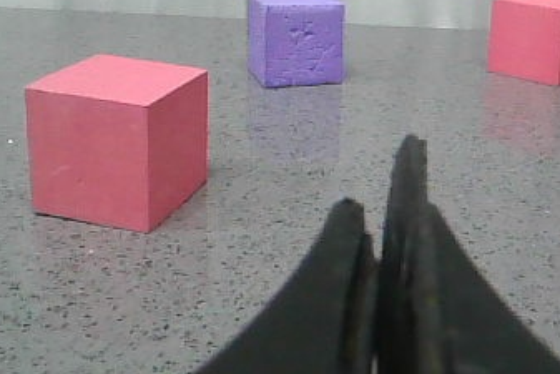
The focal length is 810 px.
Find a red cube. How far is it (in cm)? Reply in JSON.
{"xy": [117, 127], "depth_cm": 35.2}
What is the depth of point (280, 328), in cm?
8.4
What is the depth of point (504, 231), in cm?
38.2
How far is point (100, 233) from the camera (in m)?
0.363
